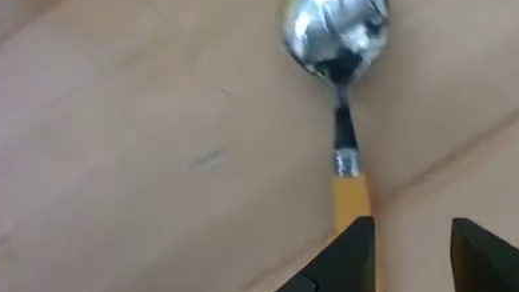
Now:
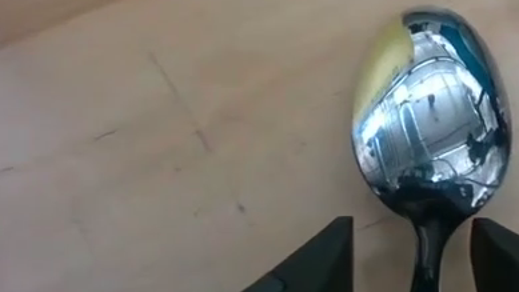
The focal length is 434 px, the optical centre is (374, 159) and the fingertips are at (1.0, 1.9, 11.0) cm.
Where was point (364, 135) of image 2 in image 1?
[294, 29]
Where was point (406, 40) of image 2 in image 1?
out of view
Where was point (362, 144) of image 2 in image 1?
[293, 35]
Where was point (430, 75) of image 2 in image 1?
out of view
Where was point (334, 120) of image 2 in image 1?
[272, 21]
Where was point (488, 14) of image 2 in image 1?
out of view
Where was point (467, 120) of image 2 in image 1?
[366, 11]
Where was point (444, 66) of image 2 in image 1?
out of view
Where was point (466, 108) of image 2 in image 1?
[365, 3]
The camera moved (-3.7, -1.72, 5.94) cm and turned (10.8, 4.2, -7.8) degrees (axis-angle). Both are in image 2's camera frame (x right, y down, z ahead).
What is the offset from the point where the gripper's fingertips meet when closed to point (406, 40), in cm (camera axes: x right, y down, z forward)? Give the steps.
Match in image 1: out of view, so can't triangulate
Depth by eye ≈ 10.9 cm
Right of the camera = (x - centre x) · depth / focal length = (406 - 374) · 10.9 / 434 = 0.8 cm
Down from the camera = (y - centre y) · depth / focal length = (40 - 159) · 10.9 / 434 = -3.0 cm
Offset = (right, down, depth) - fingertips = (0.8, -3.0, 10.9) - (1.0, 1.9, 11.0) = (-0.2, -4.9, -0.1) cm
Is that point where the fingertips would close? no
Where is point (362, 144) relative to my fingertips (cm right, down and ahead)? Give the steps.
Match in image 1: (293, 35)
Lens distortion: small
With the camera's turn undone = (293, 35) rotated by (-10.8, -4.2, 7.8) degrees = (275, 107)
Parallax in x = 275 - 362 = -87 px
Pixels from centre = 275 - 374 = -99 px
Depth = (focal length · move right - pixels from centre · move ahead) / parallax = (434 · (-3.7) - (-99) · 5.94) / (-87) = (-1605.8 - (-588.06)) / (-87) = -1017.74 / (-87) = 11.7 cm
Right of the camera = (x - centre x) · depth / focal length = (362 - 374) · 11.7 / 434 = -0.3 cm
Down from the camera = (y - centre y) · depth / focal length = (144 - 159) · 11.7 / 434 = -0.4 cm
Offset = (right, down, depth) - fingertips = (-0.3, -0.4, 11.7) - (1.0, 1.9, 11.0) = (-1.3, -2.3, 0.7) cm
Is that point where the fingertips would close? no
